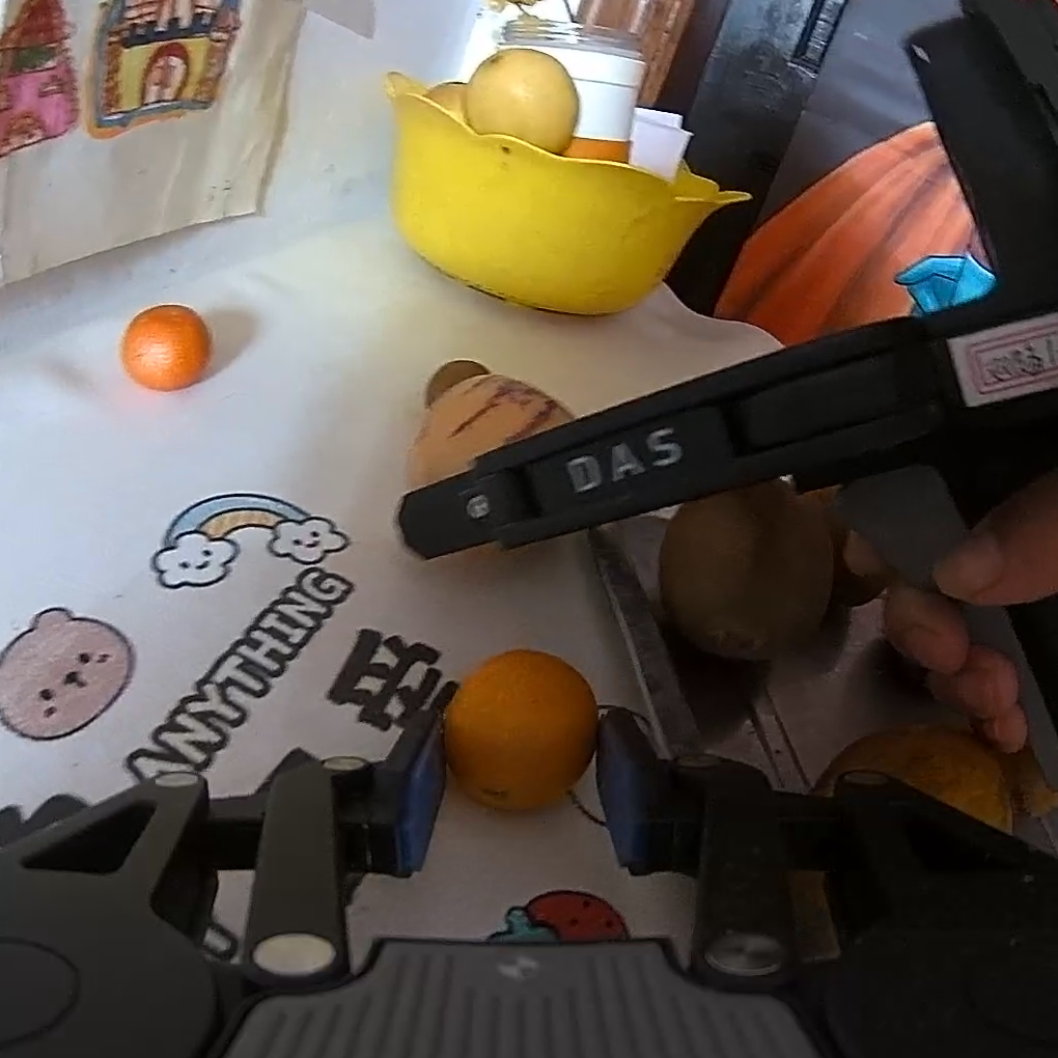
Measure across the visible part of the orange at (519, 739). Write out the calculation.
Real size ≈ 3.2 cm
Endpoints: (517, 810), (523, 650)
Size in pixels = √((523 - 517)² + (810 - 650)²) = 160 px
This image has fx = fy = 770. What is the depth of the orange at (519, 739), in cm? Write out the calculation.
Depth = focal length × real size / size in pixels = 770 × 3.2 / 160 = 15.4 cm
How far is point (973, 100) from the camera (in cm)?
9.9
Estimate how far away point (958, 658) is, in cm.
14.7
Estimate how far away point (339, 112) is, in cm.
37.7
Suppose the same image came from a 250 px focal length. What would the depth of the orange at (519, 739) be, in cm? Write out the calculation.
Depth = focal length × real size / size in pixels = 250 × 3.2 / 160 = 5.0 cm
